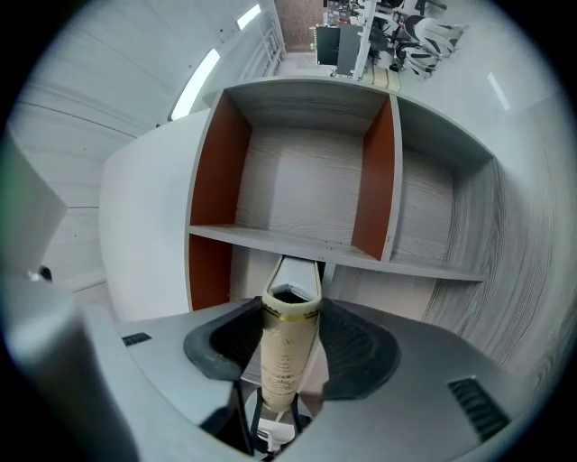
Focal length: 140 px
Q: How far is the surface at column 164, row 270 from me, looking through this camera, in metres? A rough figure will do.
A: About 0.36 metres
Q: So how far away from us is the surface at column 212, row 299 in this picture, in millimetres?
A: About 272 millimetres
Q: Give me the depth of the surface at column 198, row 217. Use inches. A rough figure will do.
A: About 8 inches
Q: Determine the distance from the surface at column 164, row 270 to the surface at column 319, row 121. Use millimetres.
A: About 619 millimetres
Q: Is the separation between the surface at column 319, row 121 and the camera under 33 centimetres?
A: Yes
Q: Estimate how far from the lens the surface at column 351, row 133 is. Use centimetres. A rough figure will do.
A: About 24 centimetres
